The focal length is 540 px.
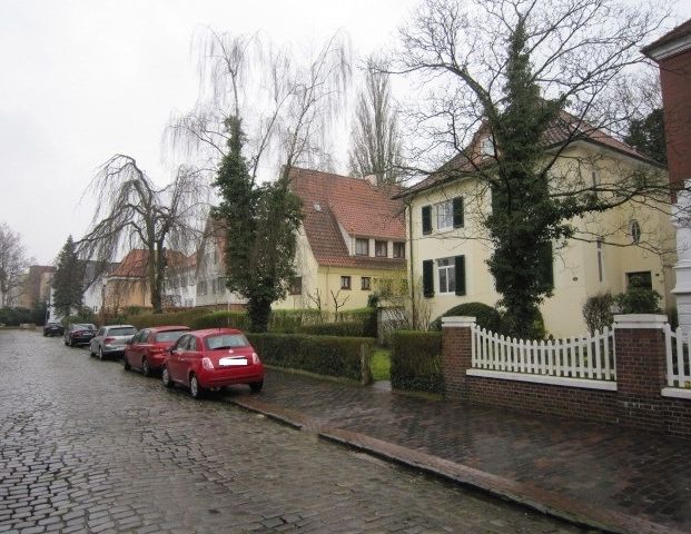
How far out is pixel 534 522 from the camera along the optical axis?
198 inches

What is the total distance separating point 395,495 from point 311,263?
26.8 metres

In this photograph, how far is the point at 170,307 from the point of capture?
3762 cm

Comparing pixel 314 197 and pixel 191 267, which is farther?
pixel 314 197

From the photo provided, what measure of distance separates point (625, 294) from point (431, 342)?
11.2m

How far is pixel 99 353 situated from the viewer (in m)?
25.1

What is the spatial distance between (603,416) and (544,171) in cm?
509

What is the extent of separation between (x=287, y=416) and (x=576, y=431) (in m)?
4.98

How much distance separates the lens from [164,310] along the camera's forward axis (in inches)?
1464

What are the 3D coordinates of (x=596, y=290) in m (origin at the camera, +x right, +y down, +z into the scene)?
(9.55, 0.91, 20.55)

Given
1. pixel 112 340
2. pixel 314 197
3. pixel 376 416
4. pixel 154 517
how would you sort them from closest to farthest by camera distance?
pixel 154 517 → pixel 376 416 → pixel 112 340 → pixel 314 197

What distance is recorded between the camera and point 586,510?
16.8ft

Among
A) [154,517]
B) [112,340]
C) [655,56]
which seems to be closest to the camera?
[154,517]

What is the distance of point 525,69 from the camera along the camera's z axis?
38.3 ft

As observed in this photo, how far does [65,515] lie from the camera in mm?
5062

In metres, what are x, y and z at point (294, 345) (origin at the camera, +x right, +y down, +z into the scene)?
(-1.58, 2.42, 16.66)

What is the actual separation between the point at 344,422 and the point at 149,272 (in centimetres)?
2283

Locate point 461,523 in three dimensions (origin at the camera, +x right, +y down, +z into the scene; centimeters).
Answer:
(106, 235, 496)

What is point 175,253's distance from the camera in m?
28.0

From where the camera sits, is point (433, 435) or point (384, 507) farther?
point (433, 435)

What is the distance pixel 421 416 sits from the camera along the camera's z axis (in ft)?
31.6

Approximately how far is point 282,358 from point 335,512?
12395 millimetres

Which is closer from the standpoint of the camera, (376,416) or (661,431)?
(661,431)
